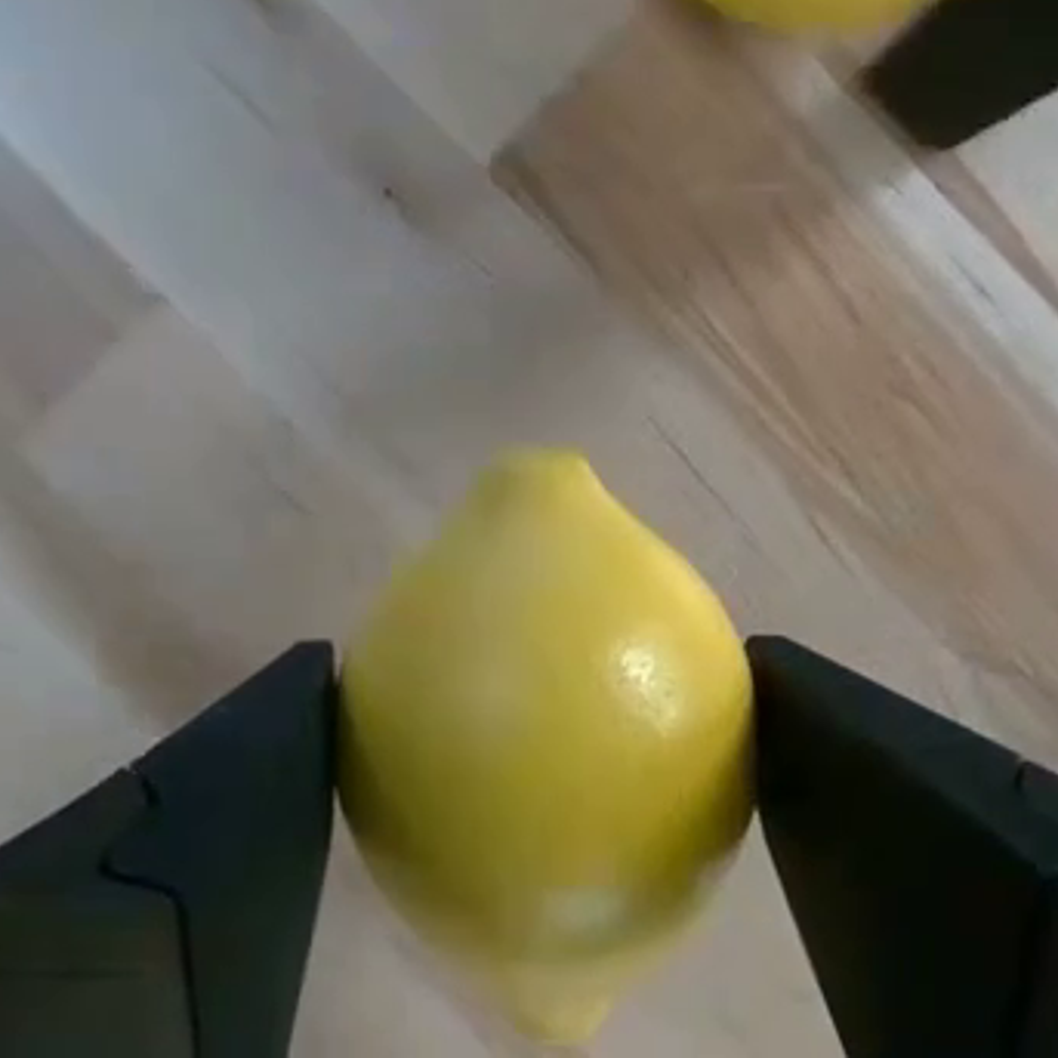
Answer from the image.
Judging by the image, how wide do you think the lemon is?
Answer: 4.5cm
